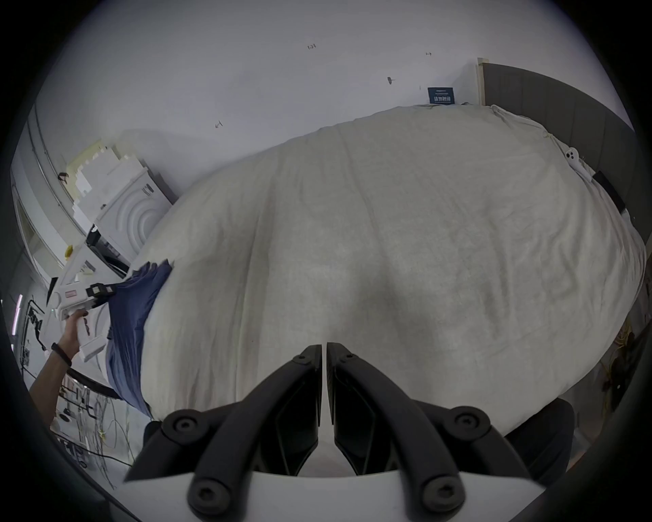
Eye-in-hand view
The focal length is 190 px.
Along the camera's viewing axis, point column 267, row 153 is 79.3 cm out.
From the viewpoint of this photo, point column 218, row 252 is 38.8 cm away.
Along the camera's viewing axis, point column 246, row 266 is 33.2 cm out.
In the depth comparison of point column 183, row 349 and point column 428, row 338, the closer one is point column 428, row 338.
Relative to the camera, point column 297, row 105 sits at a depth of 80.8 cm.
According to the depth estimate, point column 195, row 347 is 25.8 cm from the camera.
